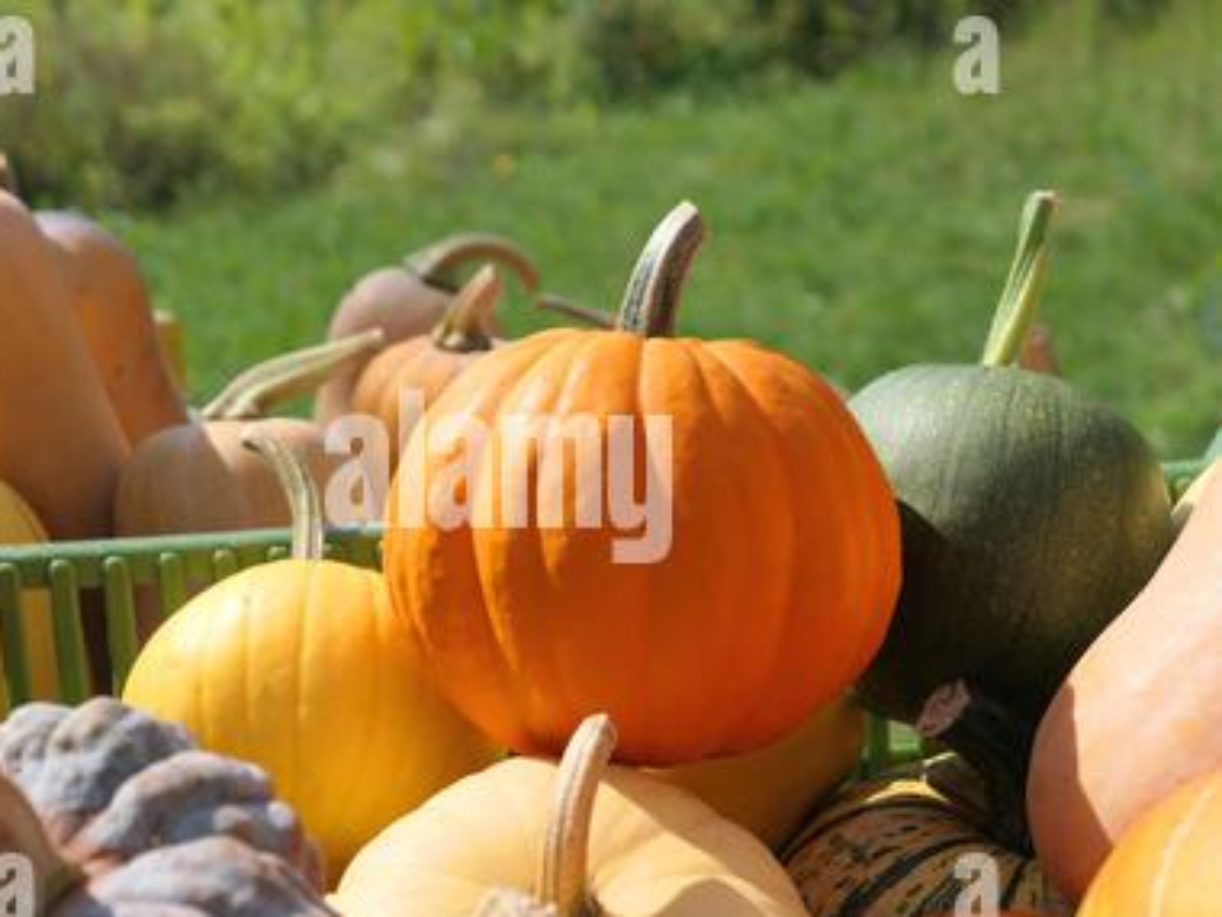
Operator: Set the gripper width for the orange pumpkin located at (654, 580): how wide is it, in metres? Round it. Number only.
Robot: 0.2
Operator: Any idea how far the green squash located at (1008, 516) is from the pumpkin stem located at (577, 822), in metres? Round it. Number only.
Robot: 0.3
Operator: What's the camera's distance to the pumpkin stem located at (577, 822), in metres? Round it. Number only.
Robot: 1.3
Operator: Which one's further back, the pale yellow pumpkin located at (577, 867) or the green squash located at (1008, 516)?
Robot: green squash
